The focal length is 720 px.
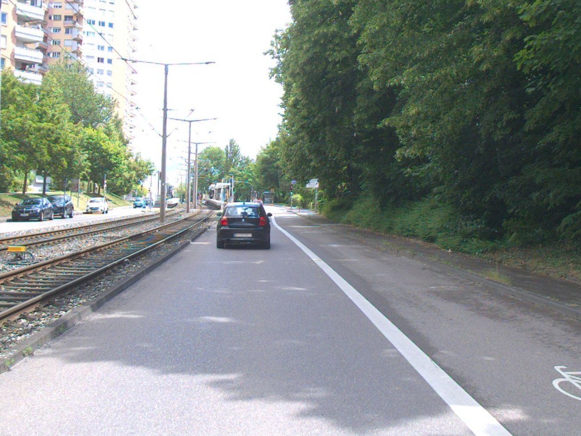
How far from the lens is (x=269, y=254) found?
20574mm

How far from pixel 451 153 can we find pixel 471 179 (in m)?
1.04

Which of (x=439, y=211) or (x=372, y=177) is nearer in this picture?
(x=439, y=211)

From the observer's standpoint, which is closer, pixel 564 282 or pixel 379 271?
pixel 564 282

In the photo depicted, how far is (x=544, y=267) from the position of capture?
15288 mm

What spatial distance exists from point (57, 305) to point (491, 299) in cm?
673

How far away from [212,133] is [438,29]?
3101 cm

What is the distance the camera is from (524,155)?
63.8 feet

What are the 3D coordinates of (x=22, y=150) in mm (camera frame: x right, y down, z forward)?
(-19625, -4715, 52441)

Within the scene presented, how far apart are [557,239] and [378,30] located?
665 cm

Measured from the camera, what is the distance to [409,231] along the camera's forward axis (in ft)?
91.4

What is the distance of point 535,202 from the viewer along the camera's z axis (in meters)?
18.3

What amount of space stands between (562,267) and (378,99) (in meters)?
20.2

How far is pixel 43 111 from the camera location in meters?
61.4

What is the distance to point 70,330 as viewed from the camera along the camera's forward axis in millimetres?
8415

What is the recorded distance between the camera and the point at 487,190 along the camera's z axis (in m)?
20.7

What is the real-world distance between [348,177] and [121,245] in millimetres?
33491

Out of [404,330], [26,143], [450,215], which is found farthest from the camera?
[26,143]

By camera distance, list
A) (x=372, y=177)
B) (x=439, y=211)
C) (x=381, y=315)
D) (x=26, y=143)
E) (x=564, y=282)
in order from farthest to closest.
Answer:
(x=26, y=143)
(x=372, y=177)
(x=439, y=211)
(x=564, y=282)
(x=381, y=315)

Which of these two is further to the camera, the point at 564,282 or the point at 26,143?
the point at 26,143

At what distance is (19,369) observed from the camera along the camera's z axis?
252 inches

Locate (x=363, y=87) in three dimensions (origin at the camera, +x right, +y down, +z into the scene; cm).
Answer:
(283, -483, 2806)

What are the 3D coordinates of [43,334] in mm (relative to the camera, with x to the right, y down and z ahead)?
(-2632, 1180, 7670)
